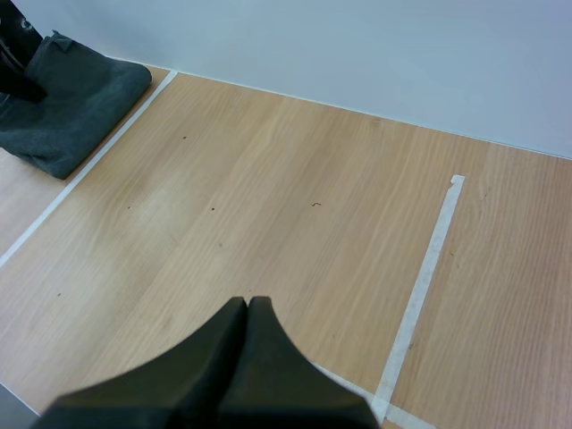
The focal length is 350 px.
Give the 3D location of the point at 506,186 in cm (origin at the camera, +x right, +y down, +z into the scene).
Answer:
(22.3, -3.2, 35.3)

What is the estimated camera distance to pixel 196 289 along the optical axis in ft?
1.150

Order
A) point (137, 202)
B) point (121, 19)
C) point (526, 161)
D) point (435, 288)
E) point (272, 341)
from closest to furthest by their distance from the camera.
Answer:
point (272, 341), point (435, 288), point (526, 161), point (137, 202), point (121, 19)

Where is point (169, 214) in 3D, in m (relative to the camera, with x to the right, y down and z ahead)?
(-0.141, -0.003, 0.405)

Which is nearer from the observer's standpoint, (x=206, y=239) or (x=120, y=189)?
(x=206, y=239)

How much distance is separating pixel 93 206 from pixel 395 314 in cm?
37.5

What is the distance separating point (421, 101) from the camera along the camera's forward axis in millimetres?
385

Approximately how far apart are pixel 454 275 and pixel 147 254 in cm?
31.6

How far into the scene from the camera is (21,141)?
1.548 ft

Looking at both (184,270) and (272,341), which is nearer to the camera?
(272,341)

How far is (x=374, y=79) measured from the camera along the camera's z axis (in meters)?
0.390

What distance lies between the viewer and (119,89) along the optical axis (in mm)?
499

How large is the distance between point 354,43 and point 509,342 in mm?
318

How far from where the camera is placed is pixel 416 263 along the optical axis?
0.328 m

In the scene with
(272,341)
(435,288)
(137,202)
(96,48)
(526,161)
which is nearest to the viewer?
(272,341)

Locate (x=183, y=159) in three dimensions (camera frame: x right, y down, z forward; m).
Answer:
(-0.137, -0.075, 0.447)

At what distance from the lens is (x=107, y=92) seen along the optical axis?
496 millimetres

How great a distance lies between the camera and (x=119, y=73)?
51.1 cm

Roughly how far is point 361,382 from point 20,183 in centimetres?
50.7

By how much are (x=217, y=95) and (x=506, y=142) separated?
14.88 inches

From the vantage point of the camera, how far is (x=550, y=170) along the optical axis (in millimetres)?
354

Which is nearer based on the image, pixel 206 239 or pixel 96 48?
pixel 206 239

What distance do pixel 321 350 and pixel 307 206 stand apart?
0.494 ft
